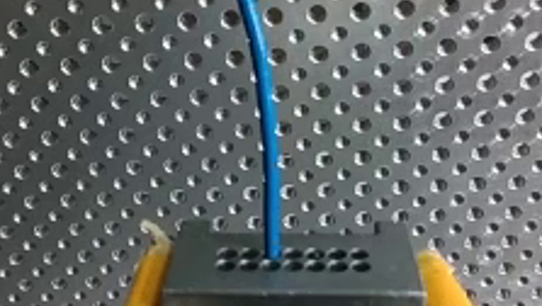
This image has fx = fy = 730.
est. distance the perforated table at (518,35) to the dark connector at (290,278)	26 centimeters.
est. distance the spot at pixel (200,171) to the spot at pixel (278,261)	27 centimeters.
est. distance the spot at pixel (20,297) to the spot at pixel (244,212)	15 centimeters.
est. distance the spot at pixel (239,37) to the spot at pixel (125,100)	7 centimeters.
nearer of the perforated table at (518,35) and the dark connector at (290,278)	The dark connector.
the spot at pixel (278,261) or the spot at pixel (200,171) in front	The spot at pixel (278,261).
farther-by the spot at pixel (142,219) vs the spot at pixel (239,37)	6 centimeters.
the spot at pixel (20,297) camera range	44 centimeters.
